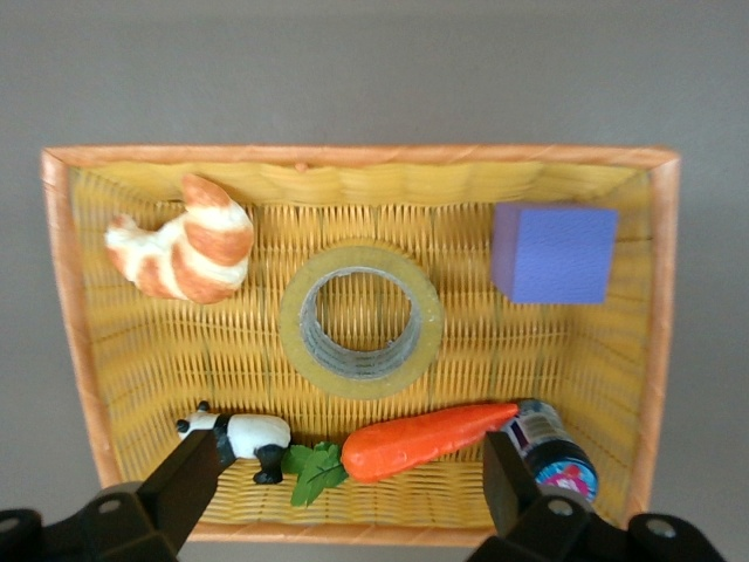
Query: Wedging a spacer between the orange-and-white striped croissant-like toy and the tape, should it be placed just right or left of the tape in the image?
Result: Left.
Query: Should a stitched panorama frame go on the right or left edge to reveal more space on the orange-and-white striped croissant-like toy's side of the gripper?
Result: Left.
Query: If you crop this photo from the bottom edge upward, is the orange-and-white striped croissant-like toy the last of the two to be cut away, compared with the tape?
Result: Yes.
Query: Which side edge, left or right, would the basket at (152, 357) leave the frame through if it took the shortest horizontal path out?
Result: Left.
